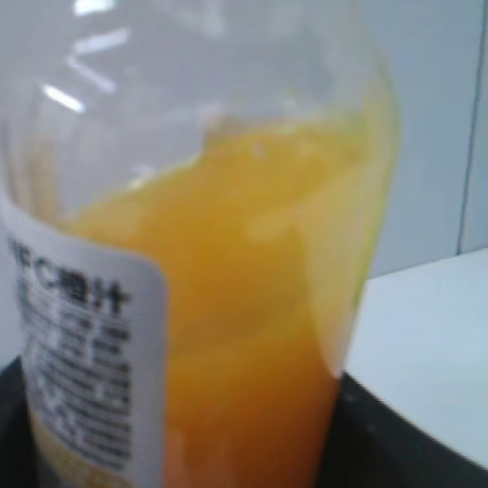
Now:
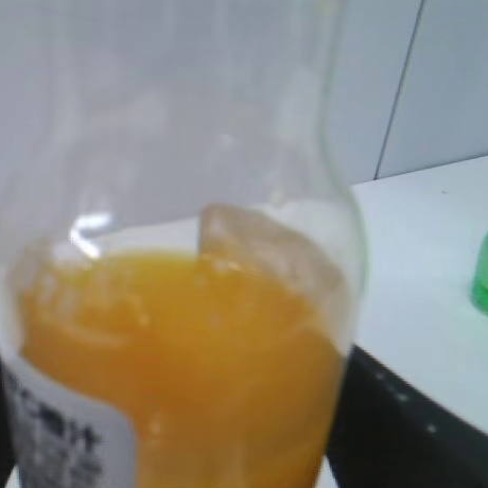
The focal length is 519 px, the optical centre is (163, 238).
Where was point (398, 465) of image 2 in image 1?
on the gripper
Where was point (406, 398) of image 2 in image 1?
on the gripper
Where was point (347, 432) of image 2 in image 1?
on the gripper
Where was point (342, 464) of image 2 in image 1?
on the gripper
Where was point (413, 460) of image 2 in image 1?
on the gripper
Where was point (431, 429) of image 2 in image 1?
on the gripper
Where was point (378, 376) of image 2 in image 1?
on the gripper
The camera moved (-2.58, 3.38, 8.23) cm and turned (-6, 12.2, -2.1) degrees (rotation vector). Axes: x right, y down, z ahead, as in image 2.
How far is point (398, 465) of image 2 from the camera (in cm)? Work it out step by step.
Match in image 1: it moves with the camera, so can't triangulate
Depth ≈ 8.3 cm
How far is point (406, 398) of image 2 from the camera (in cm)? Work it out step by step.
Match in image 1: it moves with the camera, so can't triangulate
Depth ≈ 9.0 cm
